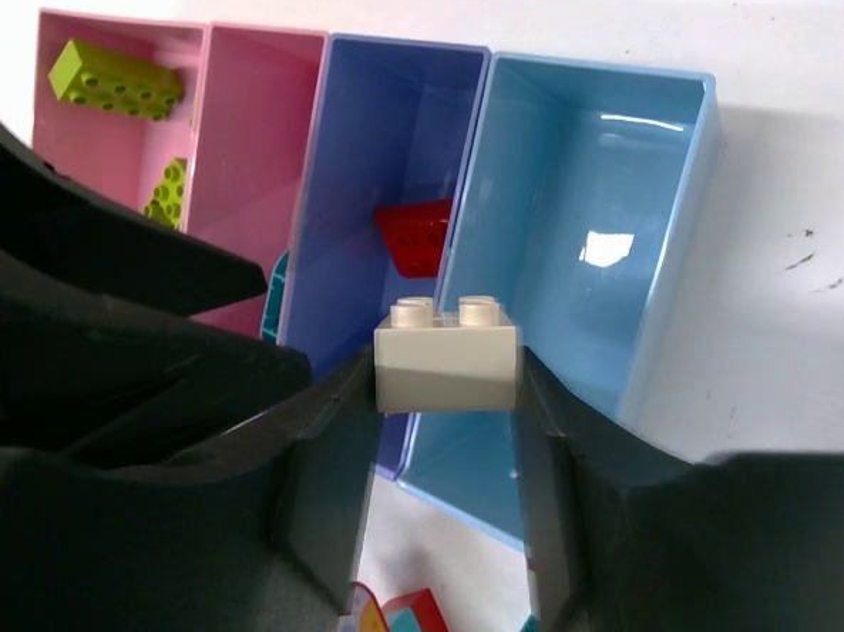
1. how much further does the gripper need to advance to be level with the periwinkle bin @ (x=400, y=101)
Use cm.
15.8
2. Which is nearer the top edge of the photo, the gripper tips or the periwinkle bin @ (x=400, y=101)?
The periwinkle bin @ (x=400, y=101)
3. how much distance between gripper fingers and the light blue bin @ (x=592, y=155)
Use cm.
13.8
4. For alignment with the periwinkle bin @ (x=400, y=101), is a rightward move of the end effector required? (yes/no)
No
